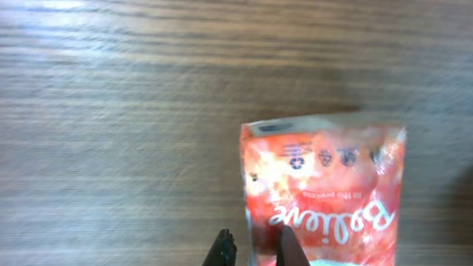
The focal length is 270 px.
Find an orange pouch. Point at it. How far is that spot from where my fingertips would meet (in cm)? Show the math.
Where the fingertips would meet: at (261, 243), depth ≈ 9.5 cm
Orange pouch: at (322, 161), depth ≈ 8.3 cm
Ahead = object depth − fingertip depth = 8.3 − 9.5 = -1.2 cm
Right of the fingertips ≈ 1.9 cm
Down from the fingertips ≈ -3.0 cm
Distance = √(ahead² + right² + down²) = √((-1.2)² + 1.9² + (-3.0)²) = 3.7 cm
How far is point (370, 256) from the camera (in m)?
0.094
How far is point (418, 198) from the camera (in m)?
0.123
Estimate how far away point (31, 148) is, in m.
0.103
